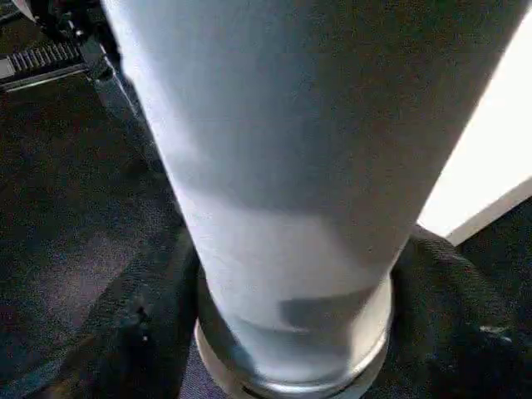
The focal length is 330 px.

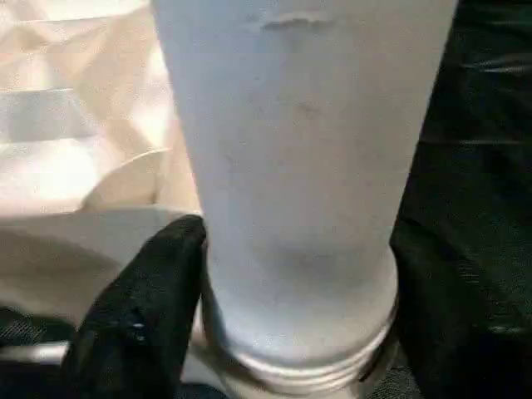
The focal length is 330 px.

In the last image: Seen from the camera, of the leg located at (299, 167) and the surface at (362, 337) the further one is the surface at (362, 337).
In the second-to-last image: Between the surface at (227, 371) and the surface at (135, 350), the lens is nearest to the surface at (135, 350).
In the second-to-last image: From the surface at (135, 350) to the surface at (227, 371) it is 3.8 centimeters.
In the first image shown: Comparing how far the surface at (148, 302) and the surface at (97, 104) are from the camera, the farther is the surface at (97, 104).
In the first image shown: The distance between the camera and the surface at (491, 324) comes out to 6.1 centimeters.
